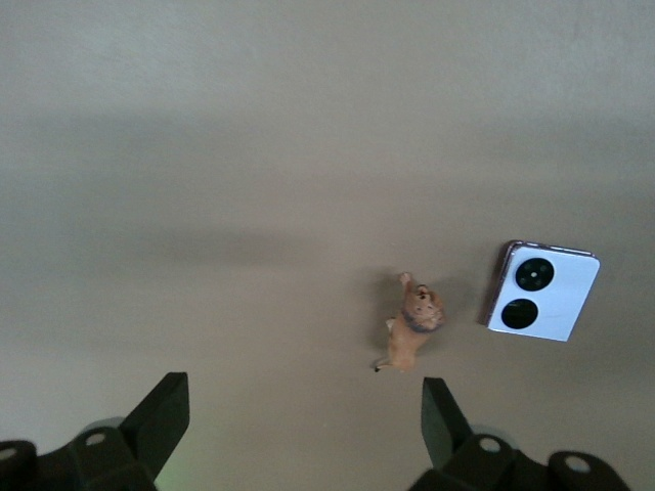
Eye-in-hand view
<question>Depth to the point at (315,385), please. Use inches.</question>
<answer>16.5 inches</answer>
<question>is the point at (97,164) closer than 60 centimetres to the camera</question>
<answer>Yes</answer>
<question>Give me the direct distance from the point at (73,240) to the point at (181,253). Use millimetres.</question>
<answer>109 millimetres</answer>
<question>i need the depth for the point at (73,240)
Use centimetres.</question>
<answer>38.1 centimetres</answer>
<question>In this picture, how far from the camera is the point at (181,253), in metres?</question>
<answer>0.375 metres</answer>
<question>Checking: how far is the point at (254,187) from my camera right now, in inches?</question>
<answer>13.6 inches</answer>
